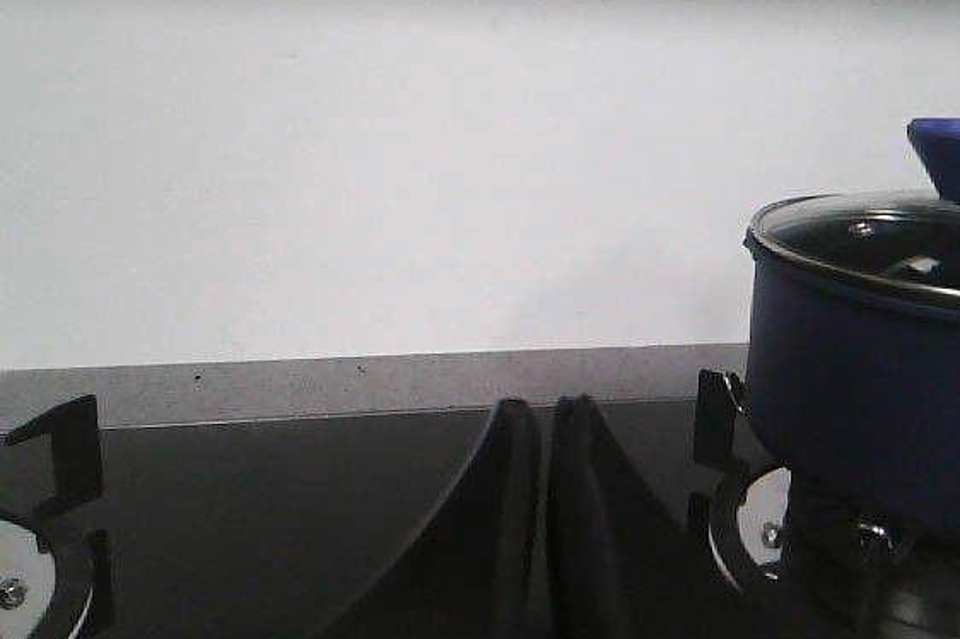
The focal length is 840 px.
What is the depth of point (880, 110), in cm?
61.0
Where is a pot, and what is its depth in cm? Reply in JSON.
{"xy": [919, 352], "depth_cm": 27.8}
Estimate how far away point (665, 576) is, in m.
0.072
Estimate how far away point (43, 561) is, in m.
0.354
